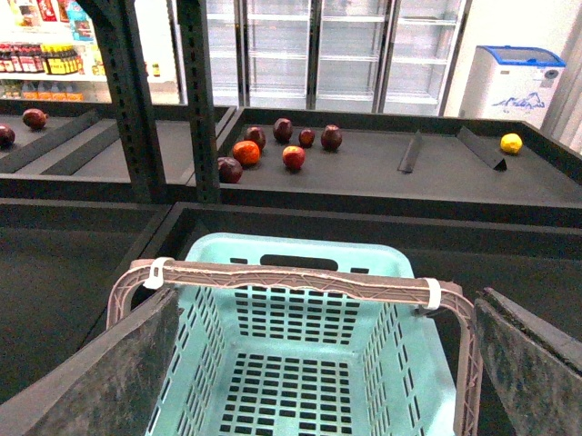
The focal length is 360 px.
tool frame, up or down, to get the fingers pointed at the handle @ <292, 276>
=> To aim directly at the handle @ <292, 276>, the end effector must shift, in its own frame, down.
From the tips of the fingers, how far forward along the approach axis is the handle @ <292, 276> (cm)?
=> Counting only the direction the gripper points, the handle @ <292, 276> is ahead of the jaw tips by 14 centimeters.
